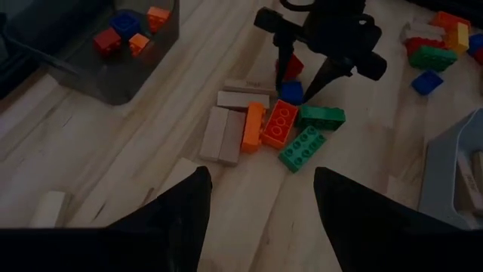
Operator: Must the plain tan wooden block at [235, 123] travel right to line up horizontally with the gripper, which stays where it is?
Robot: Yes.
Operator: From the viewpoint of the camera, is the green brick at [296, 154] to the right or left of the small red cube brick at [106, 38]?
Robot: Right.
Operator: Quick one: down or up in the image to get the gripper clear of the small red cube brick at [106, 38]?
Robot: Down.
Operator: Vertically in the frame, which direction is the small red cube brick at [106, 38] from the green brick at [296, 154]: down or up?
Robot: Up.
